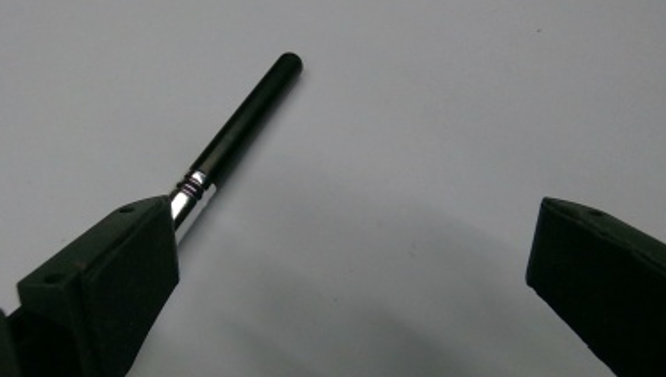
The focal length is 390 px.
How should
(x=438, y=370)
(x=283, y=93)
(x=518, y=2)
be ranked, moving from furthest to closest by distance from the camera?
(x=518, y=2) → (x=283, y=93) → (x=438, y=370)

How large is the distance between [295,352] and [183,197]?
62 millimetres

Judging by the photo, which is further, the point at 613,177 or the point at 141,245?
the point at 613,177

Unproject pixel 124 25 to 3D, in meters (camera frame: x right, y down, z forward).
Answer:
(-0.104, -0.081, 0.189)

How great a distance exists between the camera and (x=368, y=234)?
140 millimetres

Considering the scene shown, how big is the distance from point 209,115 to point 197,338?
0.091 metres

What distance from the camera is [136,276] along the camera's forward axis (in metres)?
0.071

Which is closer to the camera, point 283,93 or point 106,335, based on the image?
point 106,335

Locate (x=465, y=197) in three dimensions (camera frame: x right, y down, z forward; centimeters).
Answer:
(5.1, 0.4, 15.2)

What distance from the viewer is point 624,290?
71 mm

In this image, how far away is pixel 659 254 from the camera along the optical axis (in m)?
0.068

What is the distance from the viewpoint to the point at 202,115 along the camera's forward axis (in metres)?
0.163

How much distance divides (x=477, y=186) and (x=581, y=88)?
8.6 cm

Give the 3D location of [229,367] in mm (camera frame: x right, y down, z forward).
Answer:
(-31, 53, 113)

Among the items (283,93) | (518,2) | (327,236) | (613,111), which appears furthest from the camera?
(518,2)

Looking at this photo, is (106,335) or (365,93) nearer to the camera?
(106,335)

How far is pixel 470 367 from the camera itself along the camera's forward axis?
0.391 ft

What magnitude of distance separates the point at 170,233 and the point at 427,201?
97 mm

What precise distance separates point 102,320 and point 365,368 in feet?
0.262

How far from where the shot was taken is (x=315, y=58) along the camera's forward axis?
7.36 inches

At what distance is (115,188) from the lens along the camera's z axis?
14.1cm

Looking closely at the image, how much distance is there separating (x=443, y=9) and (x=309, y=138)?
119 mm

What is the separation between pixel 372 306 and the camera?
12.6 cm
